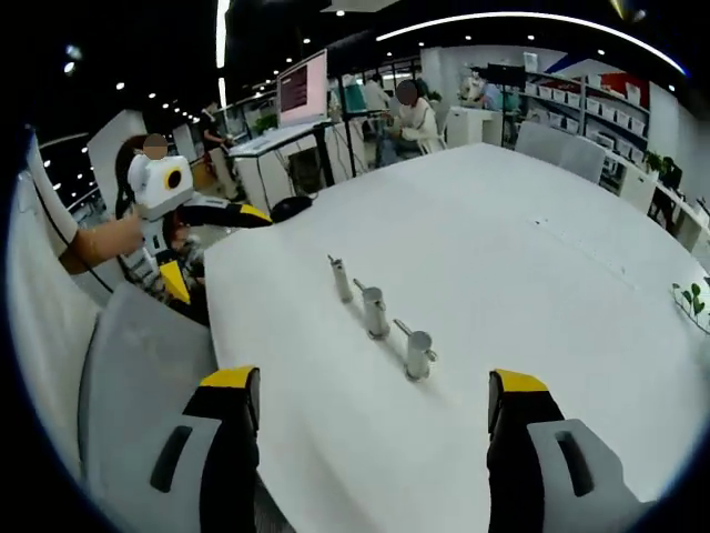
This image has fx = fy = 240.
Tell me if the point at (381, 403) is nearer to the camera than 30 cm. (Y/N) Y
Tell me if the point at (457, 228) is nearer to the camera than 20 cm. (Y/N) N
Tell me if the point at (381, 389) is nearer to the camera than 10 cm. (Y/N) N
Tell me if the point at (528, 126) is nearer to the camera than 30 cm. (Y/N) N
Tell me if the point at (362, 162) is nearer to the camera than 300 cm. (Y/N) Y
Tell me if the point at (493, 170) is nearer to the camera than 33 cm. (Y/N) N
